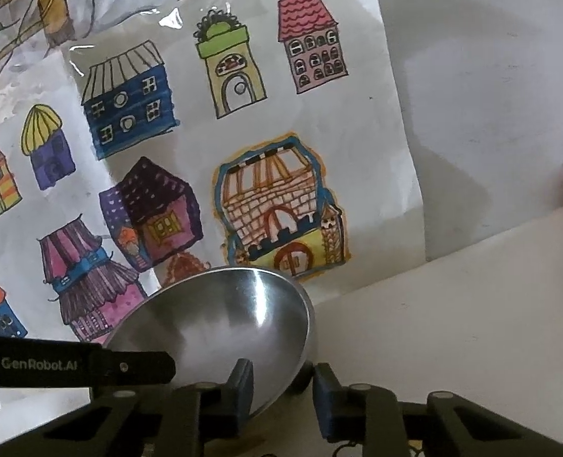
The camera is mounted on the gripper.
<question>Of pixel (368, 61) and pixel (264, 450), which lies nearer to the camera?</question>
<answer>pixel (264, 450)</answer>
<question>what is distance between pixel (136, 280) and pixel (368, 61)
Answer in cm. Leave out the unit.</question>
<answer>21.4</answer>
<question>I need to know: is pixel (136, 280) over 10 centimetres from the camera? Answer yes or no.</question>
<answer>Yes</answer>
<question>Say the depth of pixel (455, 145). Answer in cm. Leave out the unit.</question>
<answer>24.8</answer>
<question>Looking at this photo, what's the depth of pixel (468, 111) in cm? Leave out the unit.</question>
<answer>24.1</answer>
<question>What is the true 3D distance from pixel (264, 450) to pixel (528, 108) in cm? Leave out the unit.</question>
<answer>30.7</answer>
<question>So how far away from us is pixel (528, 108) in this picture in cm? Leave out the unit.</question>
<answer>24.4</answer>
